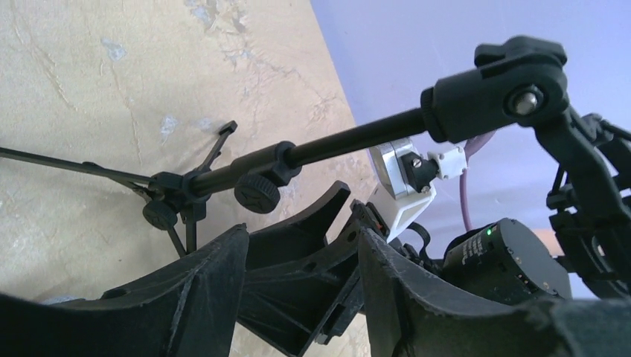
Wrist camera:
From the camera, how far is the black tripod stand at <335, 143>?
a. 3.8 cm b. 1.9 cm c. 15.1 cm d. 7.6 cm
c
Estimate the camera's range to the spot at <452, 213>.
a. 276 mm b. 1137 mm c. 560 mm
c
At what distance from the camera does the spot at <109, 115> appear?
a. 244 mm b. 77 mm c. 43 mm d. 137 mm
a
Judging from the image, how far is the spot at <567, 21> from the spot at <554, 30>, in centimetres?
1.5 cm.
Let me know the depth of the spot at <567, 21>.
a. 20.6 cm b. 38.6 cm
b
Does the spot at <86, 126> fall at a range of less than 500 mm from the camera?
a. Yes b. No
a
